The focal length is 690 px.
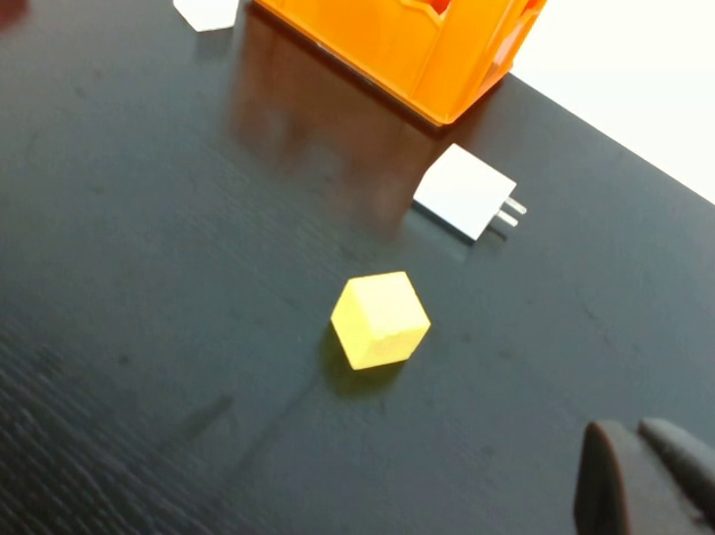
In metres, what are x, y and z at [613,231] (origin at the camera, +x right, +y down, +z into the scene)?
(0.192, -0.027, 0.526)

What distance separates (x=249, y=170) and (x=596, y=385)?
252 millimetres

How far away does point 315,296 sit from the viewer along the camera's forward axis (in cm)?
39.6

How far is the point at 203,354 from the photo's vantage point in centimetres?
35.0

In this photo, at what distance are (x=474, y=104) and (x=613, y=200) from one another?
13.5 cm

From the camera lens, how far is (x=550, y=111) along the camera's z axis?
0.600 meters

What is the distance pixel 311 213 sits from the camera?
43.6cm

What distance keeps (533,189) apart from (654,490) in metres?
0.455

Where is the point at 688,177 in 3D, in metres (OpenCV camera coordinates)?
(0.285, -0.077, 0.607)

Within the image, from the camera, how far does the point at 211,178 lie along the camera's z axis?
42.3 cm

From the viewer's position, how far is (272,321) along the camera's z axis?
14.80 inches

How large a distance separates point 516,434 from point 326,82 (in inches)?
11.55

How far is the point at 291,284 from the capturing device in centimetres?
39.6

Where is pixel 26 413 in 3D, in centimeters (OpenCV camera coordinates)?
(-14.6, 6.4, 30.7)

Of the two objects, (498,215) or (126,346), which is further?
(498,215)

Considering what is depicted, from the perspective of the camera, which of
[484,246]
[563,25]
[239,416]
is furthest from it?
[563,25]

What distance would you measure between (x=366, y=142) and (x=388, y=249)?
0.098 metres

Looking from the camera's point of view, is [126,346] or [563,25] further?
[563,25]

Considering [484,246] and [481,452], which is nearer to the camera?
[481,452]

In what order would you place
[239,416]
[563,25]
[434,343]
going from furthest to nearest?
[563,25], [434,343], [239,416]

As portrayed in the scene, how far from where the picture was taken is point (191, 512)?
0.304 m

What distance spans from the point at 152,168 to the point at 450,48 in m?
0.226

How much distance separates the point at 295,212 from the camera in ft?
1.418
